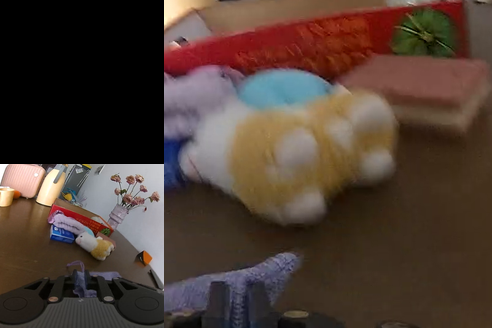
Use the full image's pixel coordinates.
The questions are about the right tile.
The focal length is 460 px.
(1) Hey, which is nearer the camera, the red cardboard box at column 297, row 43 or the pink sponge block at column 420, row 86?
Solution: Going with the pink sponge block.
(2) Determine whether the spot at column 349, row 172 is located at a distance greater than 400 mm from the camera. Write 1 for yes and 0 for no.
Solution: 0
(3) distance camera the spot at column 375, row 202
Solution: 25.8 cm.
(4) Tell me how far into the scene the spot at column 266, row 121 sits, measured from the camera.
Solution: About 23.3 cm.
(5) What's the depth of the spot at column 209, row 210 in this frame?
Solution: I'd estimate 27.8 cm.
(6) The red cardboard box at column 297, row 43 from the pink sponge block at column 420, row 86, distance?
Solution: About 13.2 cm, straight-line.
